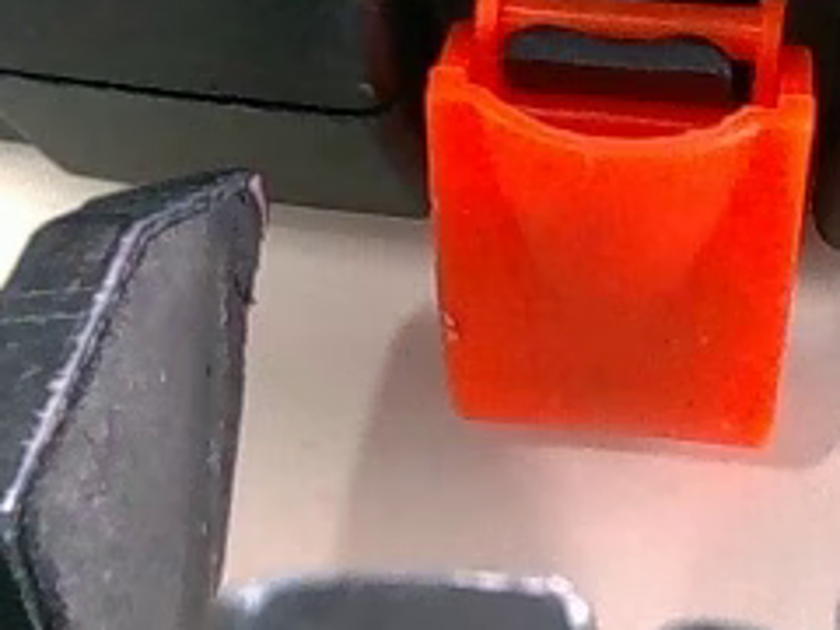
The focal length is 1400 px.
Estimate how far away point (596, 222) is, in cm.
10.5
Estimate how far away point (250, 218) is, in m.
0.10
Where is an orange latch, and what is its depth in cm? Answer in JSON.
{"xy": [624, 229], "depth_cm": 10.5}
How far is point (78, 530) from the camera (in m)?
0.06
